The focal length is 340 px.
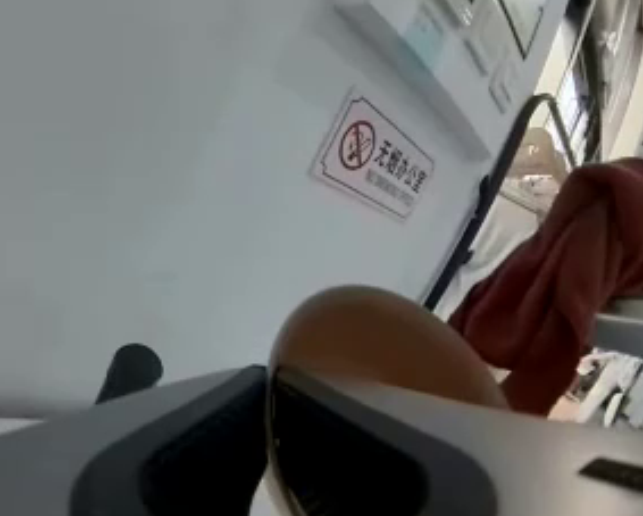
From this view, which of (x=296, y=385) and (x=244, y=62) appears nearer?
(x=296, y=385)

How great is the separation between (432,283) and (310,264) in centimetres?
32.8

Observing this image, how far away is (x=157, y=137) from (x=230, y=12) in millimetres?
131

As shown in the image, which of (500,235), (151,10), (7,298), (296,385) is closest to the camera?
(296,385)

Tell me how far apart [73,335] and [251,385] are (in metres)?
0.317

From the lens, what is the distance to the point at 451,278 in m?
0.687

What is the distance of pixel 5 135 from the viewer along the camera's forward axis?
179 mm

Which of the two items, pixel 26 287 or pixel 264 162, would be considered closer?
pixel 26 287

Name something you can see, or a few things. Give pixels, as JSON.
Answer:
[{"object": "smooth brown bowl", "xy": [376, 339]}]

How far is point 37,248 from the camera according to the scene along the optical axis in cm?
24.1

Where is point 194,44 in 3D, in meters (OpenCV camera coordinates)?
(-0.104, -0.181, 0.241)

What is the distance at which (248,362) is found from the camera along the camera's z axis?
50.8 centimetres

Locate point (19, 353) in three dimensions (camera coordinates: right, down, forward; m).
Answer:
(-0.307, 0.114, 0.274)

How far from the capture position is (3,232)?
21.4 cm

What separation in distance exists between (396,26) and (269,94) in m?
0.154

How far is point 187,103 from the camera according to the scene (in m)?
0.265

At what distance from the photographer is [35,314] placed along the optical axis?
26.7 cm

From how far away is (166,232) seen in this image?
0.319 m
